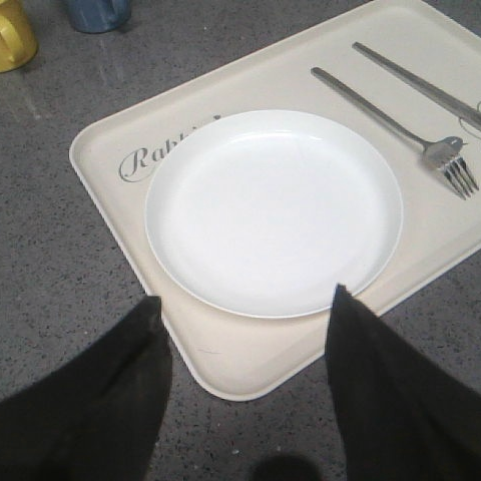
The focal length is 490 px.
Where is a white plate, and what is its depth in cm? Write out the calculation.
Pixel: (275, 205)
Edges: (144, 213), (402, 213)
Span in the image = 402 - 144 = 258 px
Actual span ≈ 18.2 cm
Distance from the camera = focal length * actual span / span in the image = 490 * 18.2 / 258 = 34.6 cm
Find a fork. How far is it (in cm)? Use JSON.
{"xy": [442, 155], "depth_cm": 37.9}
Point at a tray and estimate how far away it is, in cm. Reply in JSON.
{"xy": [238, 356], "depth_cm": 30.7}
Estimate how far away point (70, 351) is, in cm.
31.5
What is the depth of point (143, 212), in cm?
37.4
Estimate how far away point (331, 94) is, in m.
0.441
